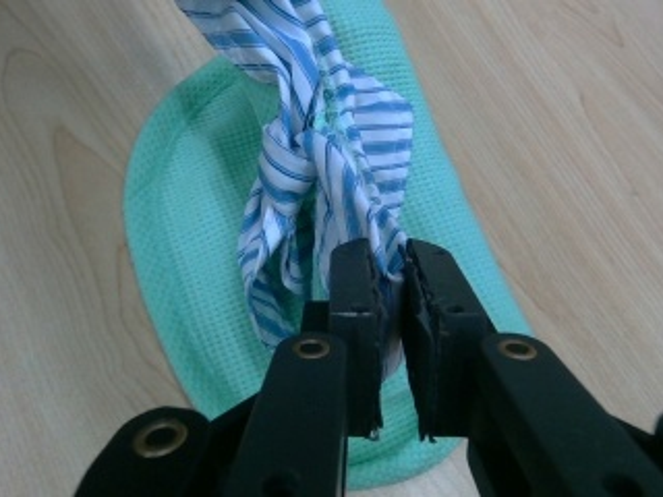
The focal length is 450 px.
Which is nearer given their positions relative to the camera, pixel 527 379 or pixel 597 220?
pixel 527 379

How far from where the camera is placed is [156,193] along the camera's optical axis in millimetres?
174

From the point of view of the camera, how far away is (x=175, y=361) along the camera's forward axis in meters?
0.155

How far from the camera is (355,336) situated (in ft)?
0.242

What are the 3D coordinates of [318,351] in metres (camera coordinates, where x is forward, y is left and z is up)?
(0.069, 0.002, -0.016)

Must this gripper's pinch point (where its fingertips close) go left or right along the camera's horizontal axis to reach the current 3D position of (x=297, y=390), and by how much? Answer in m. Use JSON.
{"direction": "left", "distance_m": 0.017}

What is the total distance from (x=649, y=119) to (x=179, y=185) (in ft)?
0.778

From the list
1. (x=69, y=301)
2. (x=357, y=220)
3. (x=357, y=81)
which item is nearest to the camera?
(x=357, y=220)

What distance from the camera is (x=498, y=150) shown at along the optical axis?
20.8 cm

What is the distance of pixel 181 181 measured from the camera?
177 millimetres

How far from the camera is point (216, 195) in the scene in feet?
0.580

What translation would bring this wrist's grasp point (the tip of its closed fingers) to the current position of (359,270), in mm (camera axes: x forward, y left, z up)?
(-27, 8, 2)

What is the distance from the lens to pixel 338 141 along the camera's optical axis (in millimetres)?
102

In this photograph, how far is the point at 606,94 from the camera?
232mm

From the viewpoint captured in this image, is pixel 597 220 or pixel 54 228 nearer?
pixel 54 228

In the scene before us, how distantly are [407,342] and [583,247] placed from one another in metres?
0.147

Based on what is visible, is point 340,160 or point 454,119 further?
point 454,119

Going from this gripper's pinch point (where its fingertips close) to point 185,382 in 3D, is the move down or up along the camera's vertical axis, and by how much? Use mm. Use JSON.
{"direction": "down", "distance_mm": 39}

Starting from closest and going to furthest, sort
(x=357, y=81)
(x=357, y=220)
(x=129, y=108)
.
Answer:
(x=357, y=220) < (x=357, y=81) < (x=129, y=108)

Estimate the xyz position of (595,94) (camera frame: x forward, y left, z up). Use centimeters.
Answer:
(23.0, -13.9, 8.1)

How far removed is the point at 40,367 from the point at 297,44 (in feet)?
0.430

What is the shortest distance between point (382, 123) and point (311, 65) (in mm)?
36

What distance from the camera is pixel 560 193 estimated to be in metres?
0.205

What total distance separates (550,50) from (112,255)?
9.29 inches

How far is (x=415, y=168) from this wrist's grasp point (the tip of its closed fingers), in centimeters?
7.8

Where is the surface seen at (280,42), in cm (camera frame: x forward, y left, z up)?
(11.1, 1.2, 5.1)

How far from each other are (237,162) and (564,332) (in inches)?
5.93
